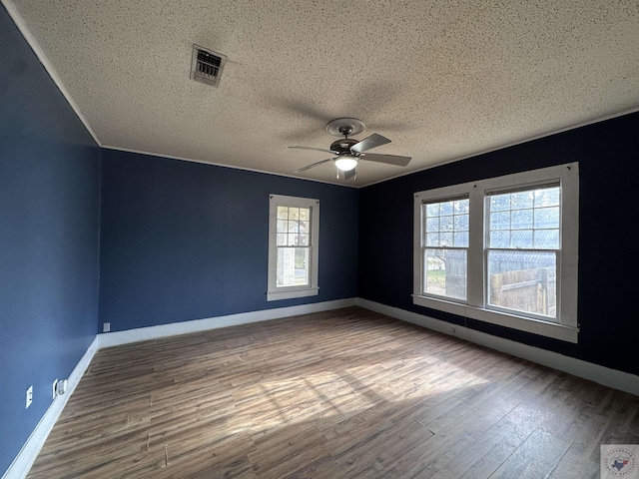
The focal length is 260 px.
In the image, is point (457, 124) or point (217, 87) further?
point (457, 124)

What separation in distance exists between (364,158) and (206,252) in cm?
284

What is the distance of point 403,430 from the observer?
1874 mm

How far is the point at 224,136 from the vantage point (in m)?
2.97

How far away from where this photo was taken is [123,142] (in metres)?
3.20

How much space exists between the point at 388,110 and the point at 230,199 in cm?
286

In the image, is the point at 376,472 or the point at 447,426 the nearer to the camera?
the point at 376,472

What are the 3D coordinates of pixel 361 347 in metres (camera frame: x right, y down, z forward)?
(0.56, 1.42, 3.36)

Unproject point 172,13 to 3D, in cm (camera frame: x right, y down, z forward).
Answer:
(-78, -120, 135)

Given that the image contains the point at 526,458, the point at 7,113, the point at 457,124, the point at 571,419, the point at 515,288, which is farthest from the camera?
the point at 515,288

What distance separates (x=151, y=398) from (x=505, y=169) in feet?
15.0

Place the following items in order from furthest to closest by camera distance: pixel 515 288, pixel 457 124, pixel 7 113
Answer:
pixel 515 288 → pixel 457 124 → pixel 7 113

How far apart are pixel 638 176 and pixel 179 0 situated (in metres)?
3.82

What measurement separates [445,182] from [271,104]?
2.93 meters

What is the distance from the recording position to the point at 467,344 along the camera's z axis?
3.45 meters

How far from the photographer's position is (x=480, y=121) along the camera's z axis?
2557 mm

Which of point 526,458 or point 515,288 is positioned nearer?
point 526,458

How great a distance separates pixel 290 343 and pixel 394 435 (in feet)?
6.21

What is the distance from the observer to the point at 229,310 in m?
4.18

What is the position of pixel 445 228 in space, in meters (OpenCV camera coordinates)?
(1.98, -0.18, 4.00)

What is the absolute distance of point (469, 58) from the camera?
1661 millimetres

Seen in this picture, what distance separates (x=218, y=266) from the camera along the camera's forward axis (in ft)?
13.4

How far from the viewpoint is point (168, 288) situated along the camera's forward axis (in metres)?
3.71
